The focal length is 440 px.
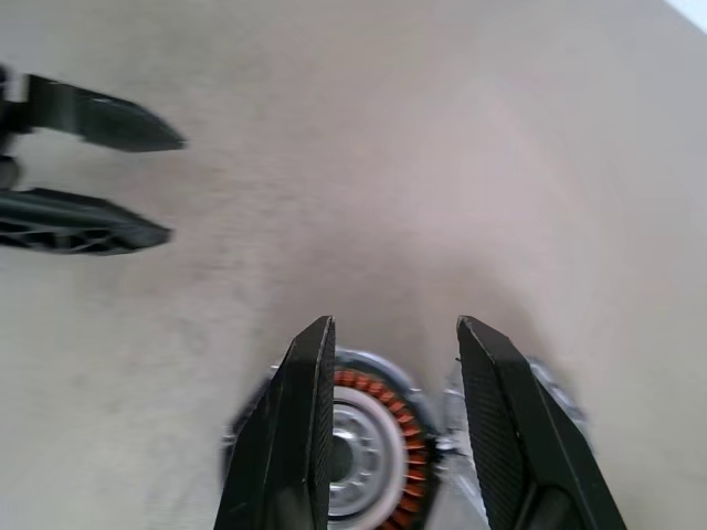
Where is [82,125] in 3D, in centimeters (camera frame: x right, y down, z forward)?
(-13.3, -6.8, 21.6)

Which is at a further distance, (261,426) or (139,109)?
(139,109)

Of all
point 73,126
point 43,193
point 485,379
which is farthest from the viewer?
point 73,126

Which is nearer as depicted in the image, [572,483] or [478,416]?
[572,483]

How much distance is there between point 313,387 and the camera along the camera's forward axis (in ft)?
0.245

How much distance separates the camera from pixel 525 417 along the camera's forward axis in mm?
68

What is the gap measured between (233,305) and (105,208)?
7.7 cm

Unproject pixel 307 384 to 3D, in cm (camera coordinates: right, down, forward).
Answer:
(-0.7, 2.1, 7.5)

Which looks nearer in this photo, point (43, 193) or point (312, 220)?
point (43, 193)

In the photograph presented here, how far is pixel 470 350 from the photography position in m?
0.093

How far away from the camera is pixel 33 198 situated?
153 mm

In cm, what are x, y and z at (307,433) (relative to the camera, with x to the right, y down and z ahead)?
(-0.6, 2.6, 6.7)

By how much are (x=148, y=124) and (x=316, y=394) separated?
202 millimetres

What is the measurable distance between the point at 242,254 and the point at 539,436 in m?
0.195

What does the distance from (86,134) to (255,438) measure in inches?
8.44

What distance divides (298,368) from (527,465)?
40mm

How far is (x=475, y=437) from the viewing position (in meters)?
0.086

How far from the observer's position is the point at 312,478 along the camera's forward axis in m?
0.063

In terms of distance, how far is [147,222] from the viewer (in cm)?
17.8

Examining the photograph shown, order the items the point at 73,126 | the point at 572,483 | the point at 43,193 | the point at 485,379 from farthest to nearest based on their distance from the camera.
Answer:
the point at 73,126, the point at 43,193, the point at 485,379, the point at 572,483

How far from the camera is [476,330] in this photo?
3.59 inches

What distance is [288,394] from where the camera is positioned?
73 mm

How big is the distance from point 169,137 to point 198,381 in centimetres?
12.6
